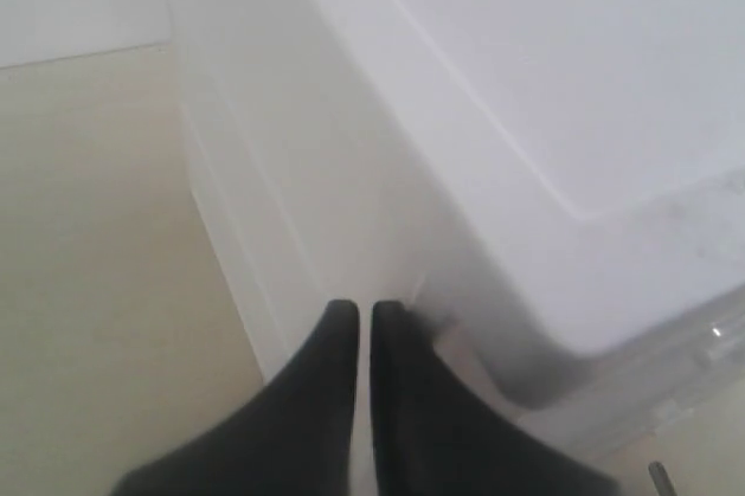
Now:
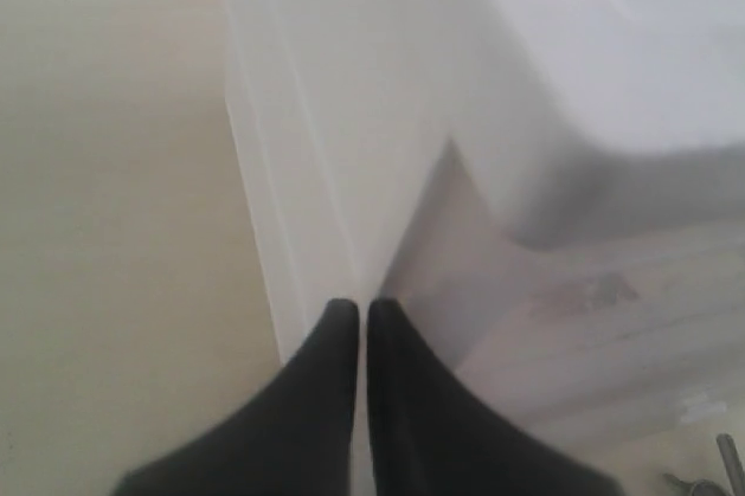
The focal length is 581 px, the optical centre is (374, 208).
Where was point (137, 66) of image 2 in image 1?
[67, 172]
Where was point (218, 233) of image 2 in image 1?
[162, 337]
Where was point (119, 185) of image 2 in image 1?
[57, 300]
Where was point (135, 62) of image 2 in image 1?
[64, 168]
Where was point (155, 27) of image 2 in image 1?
[82, 129]
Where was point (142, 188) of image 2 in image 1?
[81, 301]
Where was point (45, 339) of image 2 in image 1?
out of view
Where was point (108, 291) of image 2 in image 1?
[55, 416]
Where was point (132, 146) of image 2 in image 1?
[67, 257]
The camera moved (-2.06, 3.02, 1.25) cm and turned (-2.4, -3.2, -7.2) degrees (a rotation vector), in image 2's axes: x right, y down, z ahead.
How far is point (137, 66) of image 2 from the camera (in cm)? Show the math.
Same point in image 1: (67, 172)
Lens distortion: small
Without the rotation = (67, 172) rotated by (2.4, 3.2, 7.2) degrees = (114, 113)
Shift in y = 113 - 66 = 47 px
Pixels from centre = 113 - 208 = -95 px
Depth = (focal length * move down - pixels from centre * move ahead) / shift = (581 * 3.02 - (-95) * 1.25) / 47 = (1754.62 - (-118.75)) / 47 = 1873.37 / 47 = 39.9 cm
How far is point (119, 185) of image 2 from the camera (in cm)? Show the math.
Same point in image 1: (57, 300)
Lens distortion: small
Without the rotation = (57, 300) rotated by (2.4, 3.2, 7.2) degrees = (92, 236)
Shift in y = 236 - 185 = 51 px
Pixels from centre = 236 - 208 = 28 px
Depth = (focal length * move down - pixels from centre * move ahead) / shift = (581 * 3.02 - 28 * 1.25) / 51 = (1754.62 - 35) / 51 = 1719.62 / 51 = 33.7 cm
